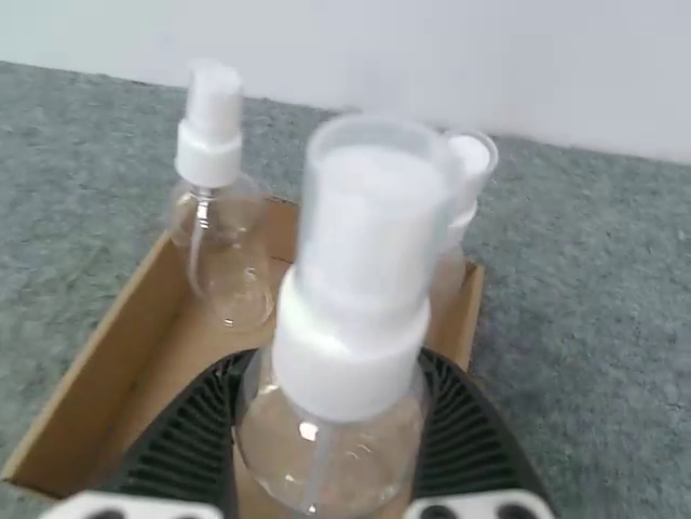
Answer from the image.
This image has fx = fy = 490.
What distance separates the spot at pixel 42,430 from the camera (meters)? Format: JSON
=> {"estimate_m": 0.216}
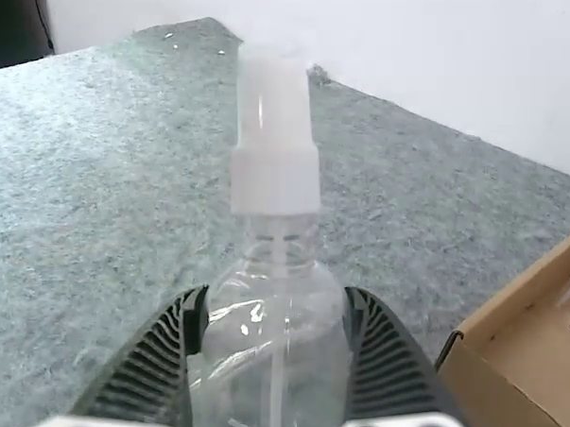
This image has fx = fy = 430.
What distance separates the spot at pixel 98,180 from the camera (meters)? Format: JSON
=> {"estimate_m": 0.332}
